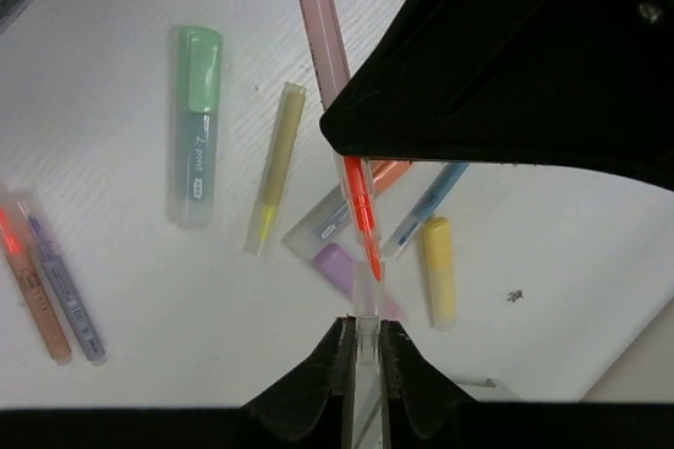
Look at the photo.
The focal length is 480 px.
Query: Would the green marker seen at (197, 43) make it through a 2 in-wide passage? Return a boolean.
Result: True
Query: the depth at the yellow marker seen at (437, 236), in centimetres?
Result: I'd estimate 39.5 cm.
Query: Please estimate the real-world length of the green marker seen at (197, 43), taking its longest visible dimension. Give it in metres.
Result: Around 0.117 m, longest side.
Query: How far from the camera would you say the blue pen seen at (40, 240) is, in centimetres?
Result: 27.4 cm or so.
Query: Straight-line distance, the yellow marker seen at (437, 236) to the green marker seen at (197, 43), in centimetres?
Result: I'd say 22.4 cm.
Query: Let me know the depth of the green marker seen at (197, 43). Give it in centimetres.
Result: About 26.3 cm.
